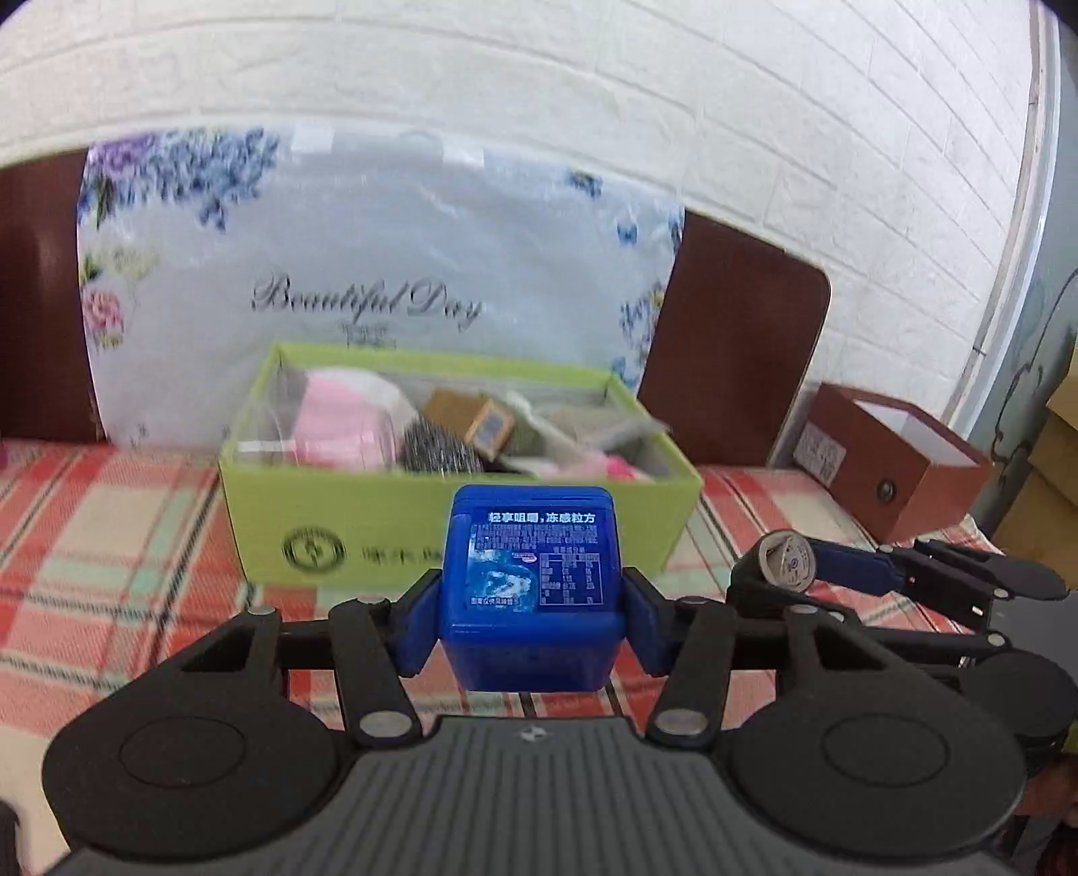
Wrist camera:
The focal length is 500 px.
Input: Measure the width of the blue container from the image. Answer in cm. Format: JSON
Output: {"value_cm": 4.8}
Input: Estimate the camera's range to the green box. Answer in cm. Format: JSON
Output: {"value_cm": 25.3}
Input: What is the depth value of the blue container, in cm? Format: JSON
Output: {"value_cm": 13.5}
